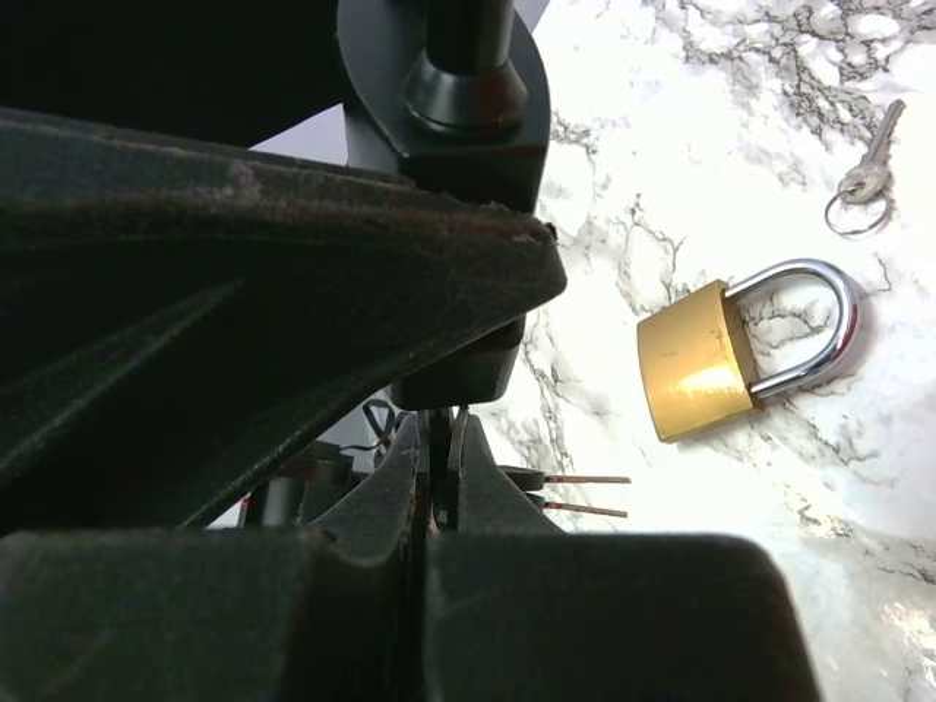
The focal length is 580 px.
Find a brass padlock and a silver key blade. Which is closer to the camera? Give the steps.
Brass padlock: pixel (704, 380), depth ~ 26.1 cm
Silver key blade: pixel (875, 154), depth ~ 23.5 cm
Comparison: 23.5 < 26.1
Closer to the camera: silver key blade
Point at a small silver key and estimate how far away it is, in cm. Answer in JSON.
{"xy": [866, 182], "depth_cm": 23.4}
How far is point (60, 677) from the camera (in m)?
0.029
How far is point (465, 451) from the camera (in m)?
0.115
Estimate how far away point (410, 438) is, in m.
0.125
